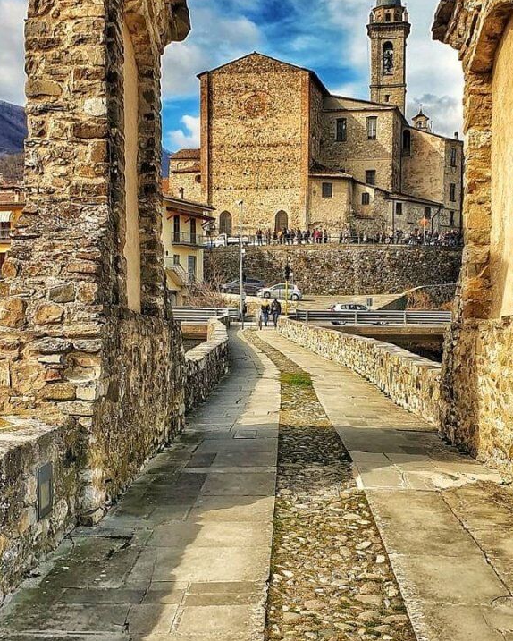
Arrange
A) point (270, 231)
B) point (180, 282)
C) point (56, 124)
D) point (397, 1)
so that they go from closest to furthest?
point (56, 124)
point (180, 282)
point (270, 231)
point (397, 1)

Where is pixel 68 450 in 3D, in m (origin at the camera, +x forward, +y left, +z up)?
(4.71, 1.23, -0.85)

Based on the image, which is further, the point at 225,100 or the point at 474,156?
the point at 225,100

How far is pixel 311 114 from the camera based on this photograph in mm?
57339

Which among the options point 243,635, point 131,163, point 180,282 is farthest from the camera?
point 180,282

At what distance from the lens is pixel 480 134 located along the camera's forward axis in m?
7.42

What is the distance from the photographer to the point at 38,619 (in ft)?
11.0

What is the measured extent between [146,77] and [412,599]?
5.87 metres

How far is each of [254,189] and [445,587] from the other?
179 ft

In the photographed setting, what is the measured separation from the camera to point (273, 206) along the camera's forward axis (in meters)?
56.7

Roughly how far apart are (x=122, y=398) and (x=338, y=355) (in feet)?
48.8

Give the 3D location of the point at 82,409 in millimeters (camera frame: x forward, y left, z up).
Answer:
(4961, 1195, -619)

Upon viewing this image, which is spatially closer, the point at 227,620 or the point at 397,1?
the point at 227,620

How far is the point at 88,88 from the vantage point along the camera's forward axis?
17.8 feet

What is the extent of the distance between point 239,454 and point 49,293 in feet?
9.51

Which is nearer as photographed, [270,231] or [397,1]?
[270,231]

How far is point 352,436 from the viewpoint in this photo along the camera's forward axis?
8258 mm

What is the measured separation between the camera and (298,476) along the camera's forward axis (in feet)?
20.6

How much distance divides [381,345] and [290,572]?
1136 centimetres

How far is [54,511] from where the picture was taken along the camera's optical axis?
4.35m

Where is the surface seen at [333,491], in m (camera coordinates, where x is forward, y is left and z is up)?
(5.70, -0.63, -1.38)

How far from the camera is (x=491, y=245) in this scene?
7.15 m

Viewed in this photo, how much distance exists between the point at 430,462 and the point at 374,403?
195 inches
